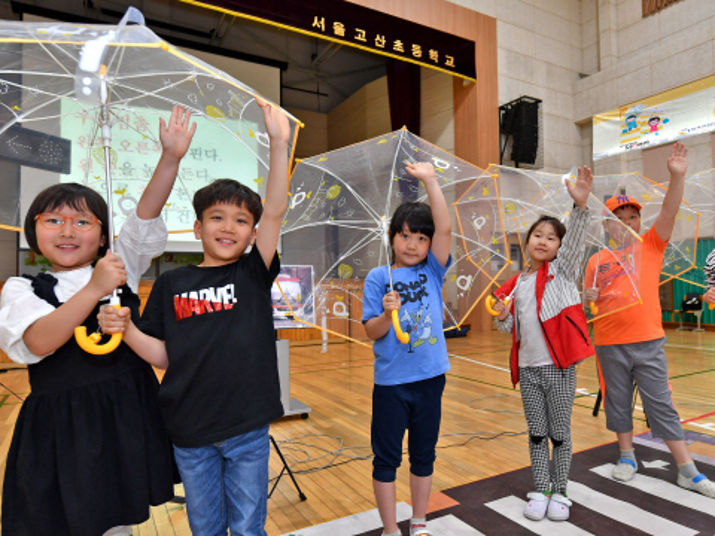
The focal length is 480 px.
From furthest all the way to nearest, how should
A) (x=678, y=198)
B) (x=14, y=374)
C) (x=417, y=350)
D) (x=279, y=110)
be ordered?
(x=14, y=374) > (x=678, y=198) > (x=417, y=350) > (x=279, y=110)

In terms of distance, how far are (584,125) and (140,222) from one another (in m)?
10.7

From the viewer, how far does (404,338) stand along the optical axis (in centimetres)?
144

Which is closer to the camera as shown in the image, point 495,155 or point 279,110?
point 279,110

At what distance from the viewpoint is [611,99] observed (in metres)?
9.38

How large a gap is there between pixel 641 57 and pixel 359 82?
6.56 m

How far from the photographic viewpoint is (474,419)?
10.8 feet

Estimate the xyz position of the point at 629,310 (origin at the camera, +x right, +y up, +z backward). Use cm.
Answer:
(124, -19, -211)

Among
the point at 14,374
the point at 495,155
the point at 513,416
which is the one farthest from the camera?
the point at 495,155

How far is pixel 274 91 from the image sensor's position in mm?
8696

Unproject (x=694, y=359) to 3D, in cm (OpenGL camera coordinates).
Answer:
(394, -107, -535)

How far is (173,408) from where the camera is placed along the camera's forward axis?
1.19m

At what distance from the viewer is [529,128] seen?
8804 millimetres

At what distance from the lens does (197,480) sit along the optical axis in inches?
47.4

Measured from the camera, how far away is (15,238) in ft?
28.0

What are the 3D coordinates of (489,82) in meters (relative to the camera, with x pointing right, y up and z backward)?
(2.49, 3.49, -8.87)

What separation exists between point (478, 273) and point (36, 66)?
1.66m

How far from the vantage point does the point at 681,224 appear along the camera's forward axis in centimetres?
286

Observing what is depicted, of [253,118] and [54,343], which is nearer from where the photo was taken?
[54,343]

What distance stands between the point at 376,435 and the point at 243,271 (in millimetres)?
732

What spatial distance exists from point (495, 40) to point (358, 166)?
28.1ft

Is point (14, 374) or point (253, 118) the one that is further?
point (14, 374)

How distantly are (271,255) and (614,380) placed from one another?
5.83 ft
